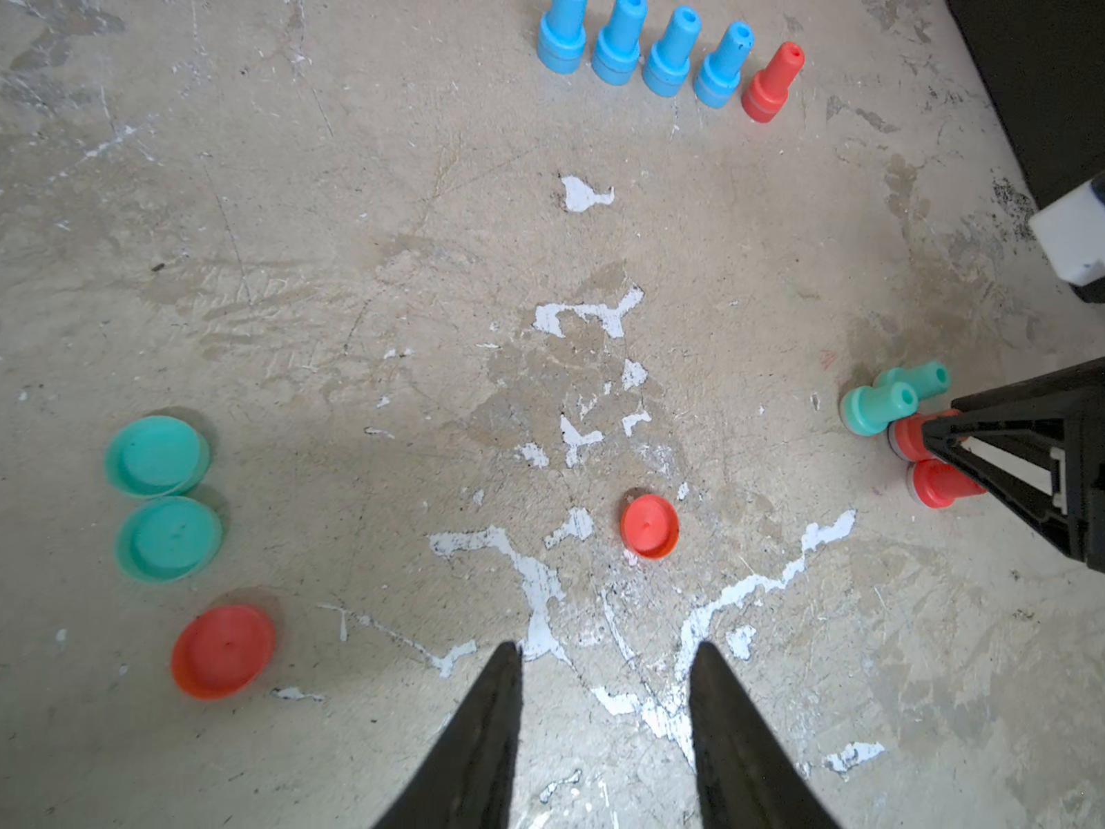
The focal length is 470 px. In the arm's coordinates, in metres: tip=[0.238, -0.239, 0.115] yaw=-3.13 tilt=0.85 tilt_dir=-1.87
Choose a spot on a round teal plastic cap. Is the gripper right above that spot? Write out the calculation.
Round teal plastic cap: pixel (167, 542)
Spot straight below the gripper: (527, 624)
Error right in the image ≈ -0.124 m
Error up in the image ≈ 0.027 m
Image right, in the arm's axes = (cos(yaw), sin(yaw)) = (cos(-3.13), sin(-3.13)) = (-1.000, -0.012)
Image up, in the arm's axes = (-sin(yaw), cos(yaw)) = (0.012, -1.000)
Move = error right × image right + error up × image up = -0.124 × (-1.000, -0.012) + 0.027 × (0.012, -1.000) = (0.124, -0.026) m
New position = tip + move = (0.238, -0.239) + (0.124, -0.026) = (0.362, -0.265) m
Distance to move = √(0.124² + (-0.026)²) = 0.127 m
Lined up (within 0.02 m)? 0.127 ≥ 0.02, so no
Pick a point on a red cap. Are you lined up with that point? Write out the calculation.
Red cap: pixel (765, 93)
Spot straight below the gripper: (527, 624)
Error right in the image ≈ 0.133 m
Error up in the image ≈ 0.290 m
Image right, in the arm's axes = (cos(yaw), sin(yaw)) = (cos(-3.13), sin(-3.13)) = (-1.000, -0.012)
Image up, in the arm's axes = (-sin(yaw), cos(yaw)) = (0.012, -1.000)
Move = error right × image right + error up × image up = 0.133 × (-1.000, -0.012) + 0.290 × (0.012, -1.000) = (-0.130, -0.292) m
New position = tip + move = (0.238, -0.239) + (-0.130, -0.292) = (0.108, -0.531) m
Distance to move = √((-0.130)² + (-0.292)²) = 0.320 m
Lined up (within 0.02 m)? 0.320 ≥ 0.02, so no
